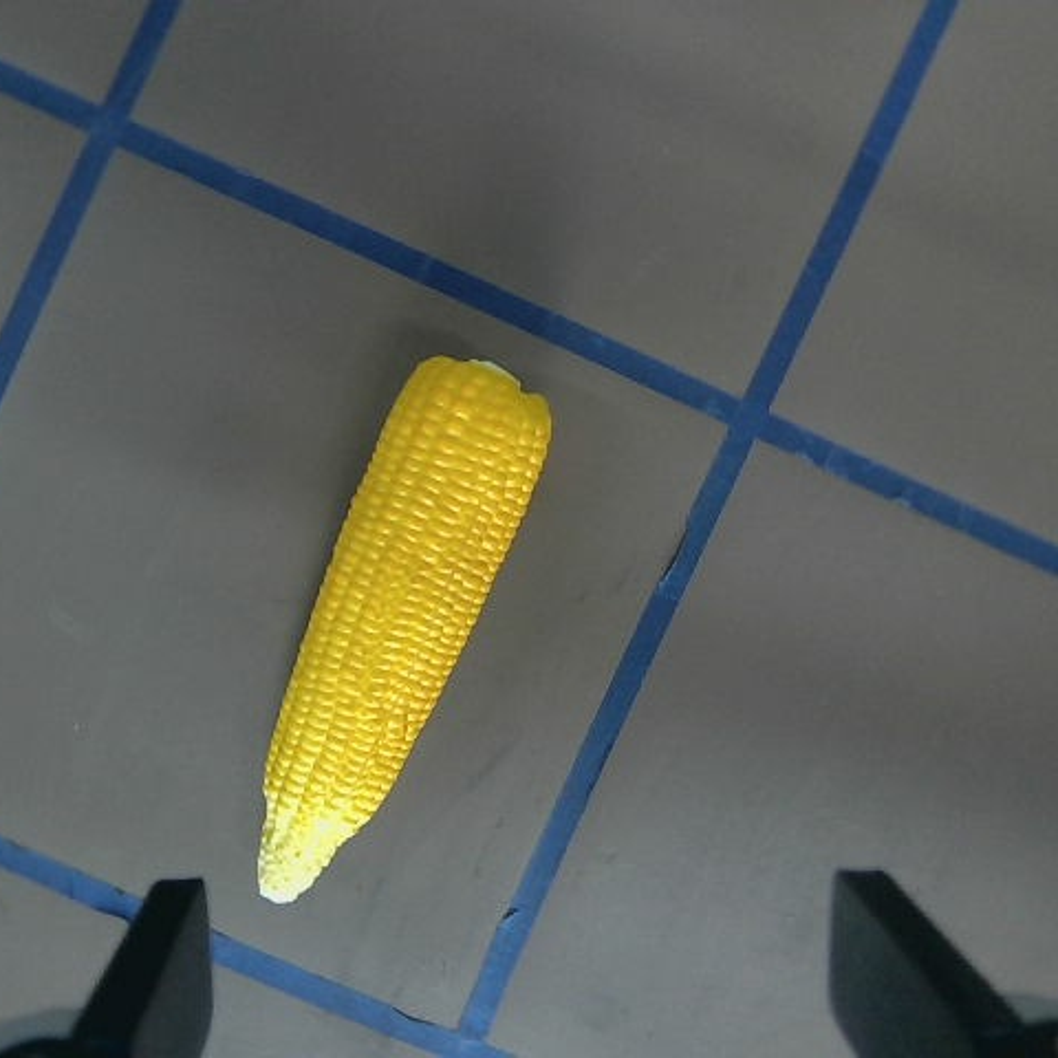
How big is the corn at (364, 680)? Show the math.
True size ~ 18.3 cm
Edge pixels: (272, 900), (496, 368)
Size in the image = sqrt((496 - 272)**2 + (900 - 368)**2) = 577 px
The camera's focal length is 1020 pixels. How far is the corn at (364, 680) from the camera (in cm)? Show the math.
Depth = focal length * true size / size in the image = 1020 * 18.3 / 577 = 32.4 cm
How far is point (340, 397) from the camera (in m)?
0.344
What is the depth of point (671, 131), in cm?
34.1
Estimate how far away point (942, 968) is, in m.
0.117
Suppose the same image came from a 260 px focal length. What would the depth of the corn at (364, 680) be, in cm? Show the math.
Depth = focal length * true size / size in the image = 260 * 18.3 / 577 = 8.2 cm
